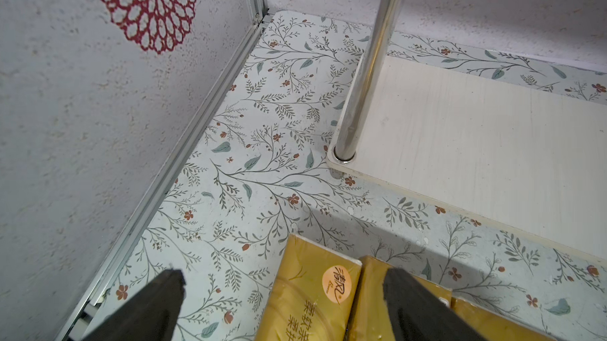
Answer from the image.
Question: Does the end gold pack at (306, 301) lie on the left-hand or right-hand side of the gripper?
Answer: Right.

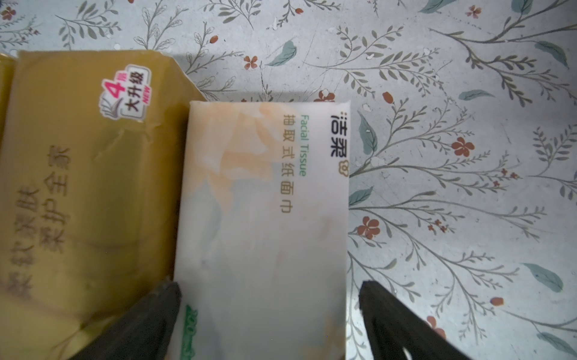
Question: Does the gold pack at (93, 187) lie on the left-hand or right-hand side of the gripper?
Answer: Left.

